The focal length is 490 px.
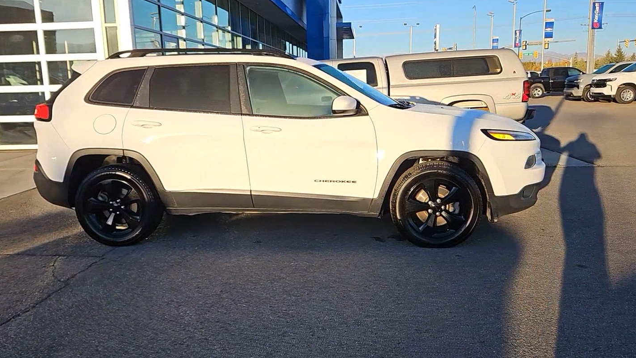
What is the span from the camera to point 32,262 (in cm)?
457

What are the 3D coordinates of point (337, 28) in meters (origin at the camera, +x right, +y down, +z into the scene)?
(1.41, -10.89, 35.69)

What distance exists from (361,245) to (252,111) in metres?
1.65

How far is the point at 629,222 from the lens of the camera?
5.32 meters

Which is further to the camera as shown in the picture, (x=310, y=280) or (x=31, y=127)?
(x=31, y=127)

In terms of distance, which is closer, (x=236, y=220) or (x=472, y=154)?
(x=472, y=154)

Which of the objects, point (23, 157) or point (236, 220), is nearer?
point (236, 220)

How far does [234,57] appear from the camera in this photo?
15.9 ft

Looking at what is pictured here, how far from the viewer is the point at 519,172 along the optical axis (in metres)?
4.54

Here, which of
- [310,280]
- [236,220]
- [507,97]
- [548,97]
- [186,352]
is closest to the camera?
[186,352]

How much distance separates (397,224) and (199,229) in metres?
2.20

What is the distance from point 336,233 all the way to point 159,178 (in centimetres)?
186

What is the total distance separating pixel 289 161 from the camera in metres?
4.59

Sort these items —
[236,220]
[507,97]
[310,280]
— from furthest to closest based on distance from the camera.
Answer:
[507,97] → [236,220] → [310,280]

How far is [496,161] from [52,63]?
32.3 feet

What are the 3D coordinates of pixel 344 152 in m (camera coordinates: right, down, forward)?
(0.24, -0.24, 4.50)

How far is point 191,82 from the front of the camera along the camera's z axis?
15.9ft

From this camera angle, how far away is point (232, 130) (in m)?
4.63

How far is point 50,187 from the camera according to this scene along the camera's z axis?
4972 millimetres

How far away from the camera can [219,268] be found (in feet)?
14.2

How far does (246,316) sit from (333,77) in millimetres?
2393

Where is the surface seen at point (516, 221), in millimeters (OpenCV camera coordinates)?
(2195, 474, 5467)

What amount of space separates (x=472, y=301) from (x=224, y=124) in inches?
105
